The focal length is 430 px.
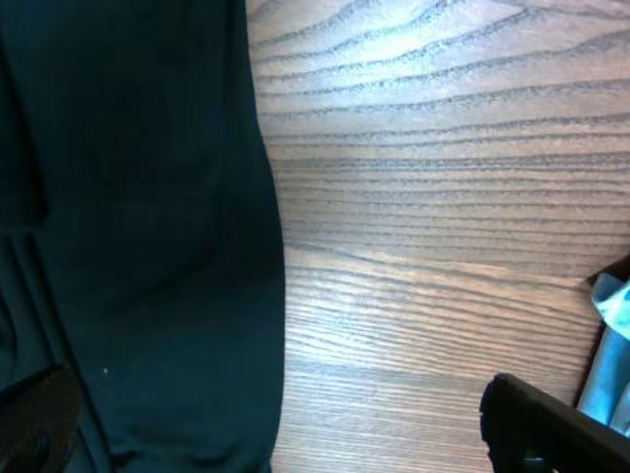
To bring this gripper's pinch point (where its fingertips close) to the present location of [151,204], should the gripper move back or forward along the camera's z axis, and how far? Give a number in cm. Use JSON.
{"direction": "forward", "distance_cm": 9.7}

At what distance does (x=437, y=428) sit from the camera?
27.4cm

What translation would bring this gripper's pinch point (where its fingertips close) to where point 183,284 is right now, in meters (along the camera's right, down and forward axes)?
(-0.058, -0.010, 0.115)

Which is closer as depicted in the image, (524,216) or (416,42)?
(416,42)

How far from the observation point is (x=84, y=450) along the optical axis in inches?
9.22

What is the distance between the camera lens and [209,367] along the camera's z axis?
230mm

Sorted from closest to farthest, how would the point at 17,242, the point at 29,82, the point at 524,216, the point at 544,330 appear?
the point at 29,82 < the point at 17,242 < the point at 524,216 < the point at 544,330

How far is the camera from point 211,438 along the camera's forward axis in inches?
9.63

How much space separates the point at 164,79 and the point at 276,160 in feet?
0.198

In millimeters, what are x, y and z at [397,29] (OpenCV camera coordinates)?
(35, -89, 185)

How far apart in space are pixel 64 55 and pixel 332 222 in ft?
0.454

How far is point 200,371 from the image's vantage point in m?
0.230

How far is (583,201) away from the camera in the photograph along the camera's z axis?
0.728ft

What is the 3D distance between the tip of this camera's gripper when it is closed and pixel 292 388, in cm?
16.9

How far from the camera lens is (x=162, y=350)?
221 millimetres

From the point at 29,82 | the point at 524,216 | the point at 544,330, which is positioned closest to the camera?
the point at 29,82

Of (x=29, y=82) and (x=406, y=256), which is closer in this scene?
(x=29, y=82)

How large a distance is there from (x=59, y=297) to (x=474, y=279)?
0.703 feet

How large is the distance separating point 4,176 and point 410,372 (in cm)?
23.0

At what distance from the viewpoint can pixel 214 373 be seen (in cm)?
23.2

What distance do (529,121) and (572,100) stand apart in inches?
0.80

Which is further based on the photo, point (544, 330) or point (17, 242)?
point (544, 330)

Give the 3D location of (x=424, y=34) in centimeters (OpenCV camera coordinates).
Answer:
(4.7, -8.7, 18.7)

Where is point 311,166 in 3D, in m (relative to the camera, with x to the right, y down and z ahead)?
(-0.002, -0.033, 0.205)

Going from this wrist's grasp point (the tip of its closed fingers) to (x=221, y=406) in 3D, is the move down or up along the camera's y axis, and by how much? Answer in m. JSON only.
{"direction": "down", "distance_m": 0.063}

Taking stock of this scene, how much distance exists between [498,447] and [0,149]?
7.86 inches

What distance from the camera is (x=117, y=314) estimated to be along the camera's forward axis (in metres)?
0.210
